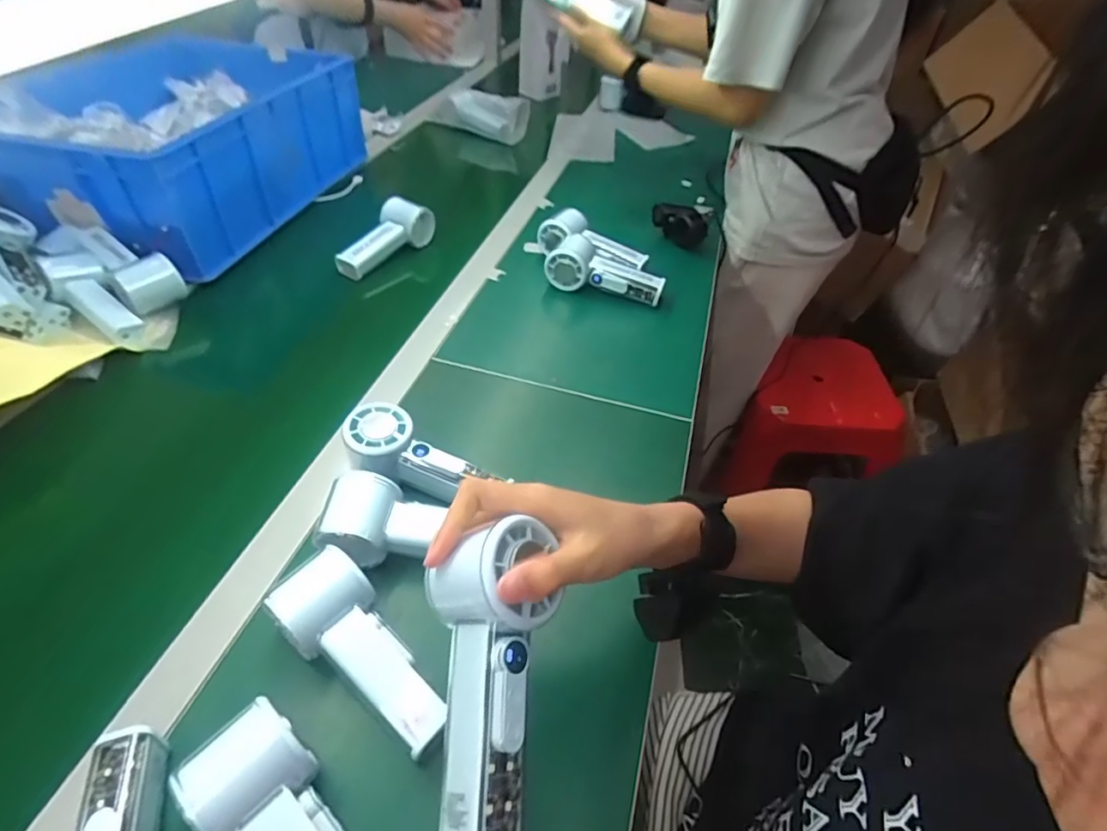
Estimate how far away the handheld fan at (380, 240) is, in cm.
78.5
